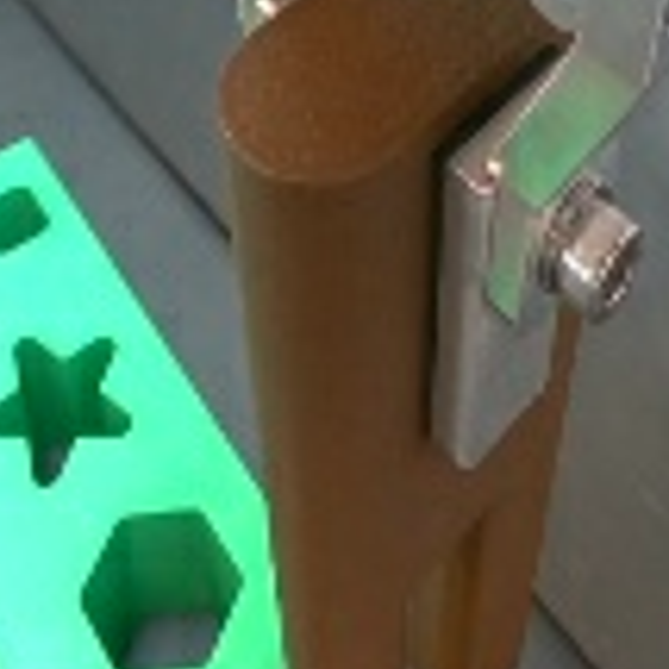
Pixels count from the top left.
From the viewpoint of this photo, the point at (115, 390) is 367mm away.
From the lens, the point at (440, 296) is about 129mm away.
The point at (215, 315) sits 458mm from the camera.
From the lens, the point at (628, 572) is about 352mm away.
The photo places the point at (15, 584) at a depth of 322mm.
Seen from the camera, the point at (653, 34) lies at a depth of 104mm.
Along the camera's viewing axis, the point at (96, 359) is 384mm out.
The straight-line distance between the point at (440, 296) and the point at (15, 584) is 236mm.
